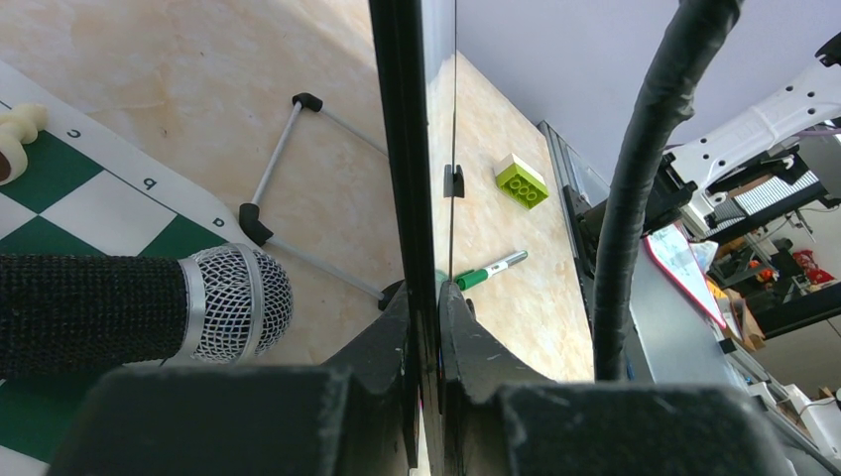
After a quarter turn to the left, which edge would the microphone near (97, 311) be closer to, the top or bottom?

Bottom.

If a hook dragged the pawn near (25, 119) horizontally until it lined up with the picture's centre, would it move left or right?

Right.

